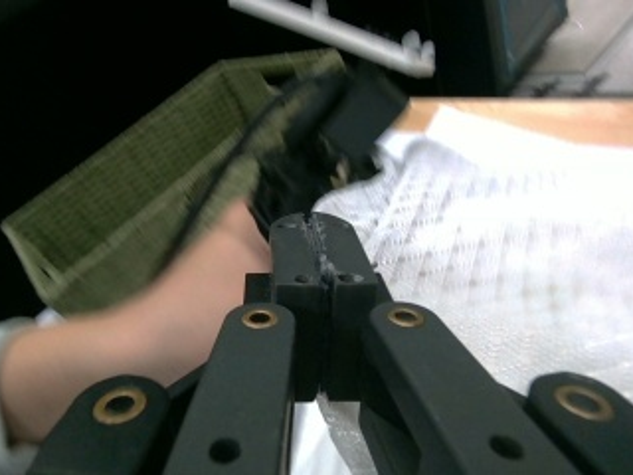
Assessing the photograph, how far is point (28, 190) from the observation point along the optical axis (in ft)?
3.18

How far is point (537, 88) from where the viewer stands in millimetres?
1669

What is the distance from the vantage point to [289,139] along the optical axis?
171 millimetres

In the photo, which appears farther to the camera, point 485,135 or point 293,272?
point 485,135

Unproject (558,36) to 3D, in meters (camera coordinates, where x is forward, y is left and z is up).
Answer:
(1.873, -1.008, 0.841)

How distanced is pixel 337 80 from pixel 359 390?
0.12m

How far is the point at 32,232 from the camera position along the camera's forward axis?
51.9 centimetres

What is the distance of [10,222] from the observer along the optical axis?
1.639ft

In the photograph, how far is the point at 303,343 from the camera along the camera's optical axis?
3.21 inches

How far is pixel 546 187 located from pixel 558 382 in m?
0.35

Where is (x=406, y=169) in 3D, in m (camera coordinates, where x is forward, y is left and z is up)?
(0.466, -0.094, 0.073)

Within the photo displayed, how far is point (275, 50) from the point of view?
4.293 ft

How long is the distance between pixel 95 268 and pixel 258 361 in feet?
1.09

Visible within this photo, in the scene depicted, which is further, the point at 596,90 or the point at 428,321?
the point at 596,90

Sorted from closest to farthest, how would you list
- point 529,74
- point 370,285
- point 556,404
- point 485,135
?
point 556,404
point 370,285
point 485,135
point 529,74

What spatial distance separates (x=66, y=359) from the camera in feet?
0.64

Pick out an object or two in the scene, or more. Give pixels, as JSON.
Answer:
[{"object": "cloth", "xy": [535, 246]}]

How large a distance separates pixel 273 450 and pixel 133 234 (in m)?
0.35
